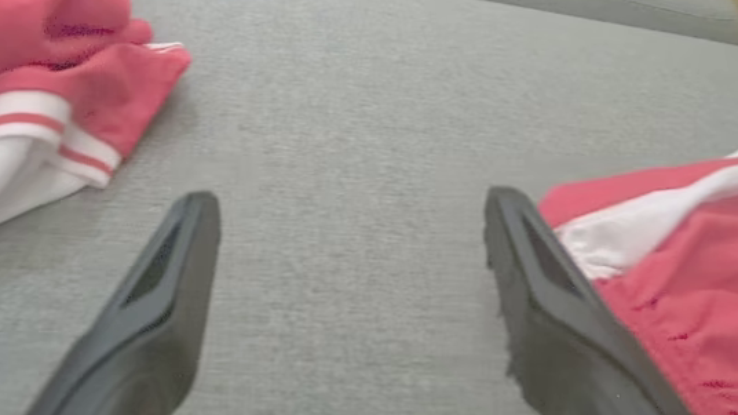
(1) Estimate the distance that separates the spot at pixel <113, 14> and the spot at pixel <628, 199>. [inches]
Solution: 8.0
(2) What's the camera's distance to the spot at pixel <41, 200>, in inches?
Solution: 9.1
(3) Given the spot at pixel <365, 14> and the spot at pixel <113, 14>, return the one farther from the camera.
Solution: spot at pixel <365, 14>
